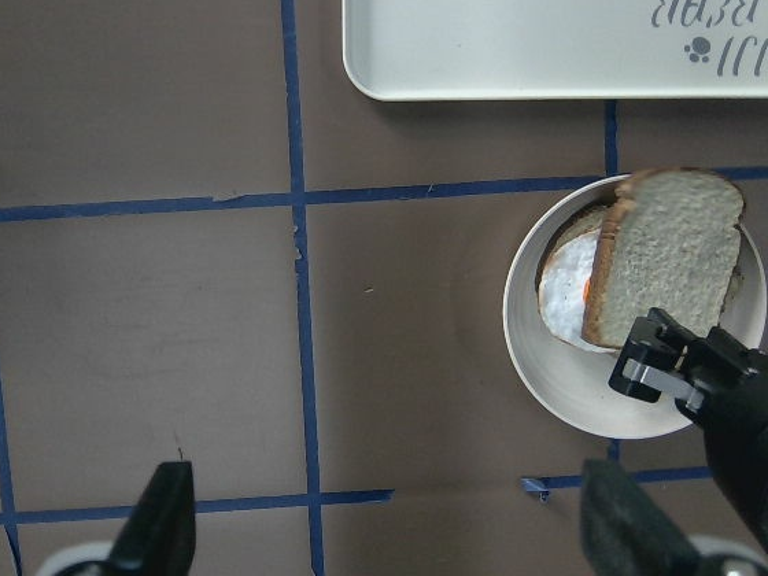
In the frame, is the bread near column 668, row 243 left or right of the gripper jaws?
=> right
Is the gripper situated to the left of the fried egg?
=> Yes.
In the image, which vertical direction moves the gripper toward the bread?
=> up
